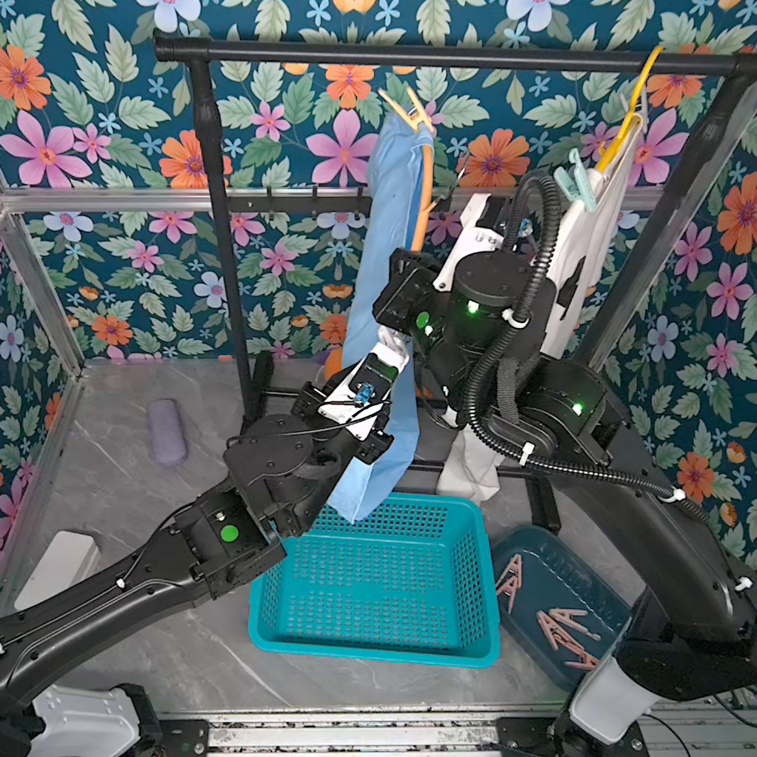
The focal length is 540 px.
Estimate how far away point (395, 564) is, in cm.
92.4
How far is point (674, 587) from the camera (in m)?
0.414
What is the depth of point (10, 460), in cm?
102.8
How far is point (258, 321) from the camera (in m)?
1.176
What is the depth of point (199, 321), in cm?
117.9
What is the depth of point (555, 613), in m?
0.859
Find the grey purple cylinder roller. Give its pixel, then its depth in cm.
(163, 413), 110.6 cm
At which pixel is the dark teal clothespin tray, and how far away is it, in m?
(550, 593), 0.890 m
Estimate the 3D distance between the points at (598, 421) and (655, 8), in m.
0.710
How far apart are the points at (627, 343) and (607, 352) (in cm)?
6.5
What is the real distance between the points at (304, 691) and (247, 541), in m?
0.462
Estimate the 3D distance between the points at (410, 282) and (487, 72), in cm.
54.1
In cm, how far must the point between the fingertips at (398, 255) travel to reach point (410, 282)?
10.7
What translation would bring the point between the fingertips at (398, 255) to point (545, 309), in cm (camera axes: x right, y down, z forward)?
6.5, 9.6, -20.5
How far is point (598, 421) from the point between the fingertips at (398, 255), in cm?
26.9
